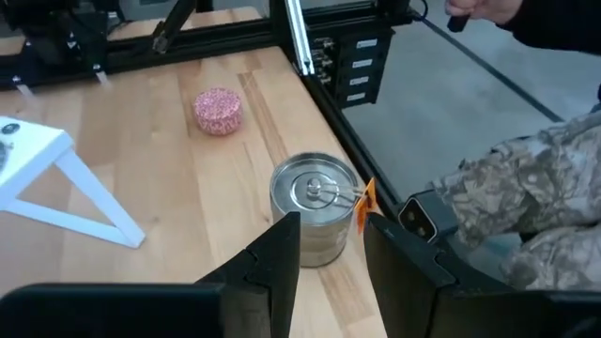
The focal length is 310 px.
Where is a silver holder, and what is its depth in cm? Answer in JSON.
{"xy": [315, 208], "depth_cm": 25.1}
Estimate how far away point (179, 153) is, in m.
0.39
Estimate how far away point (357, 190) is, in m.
0.26
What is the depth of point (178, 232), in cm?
32.4
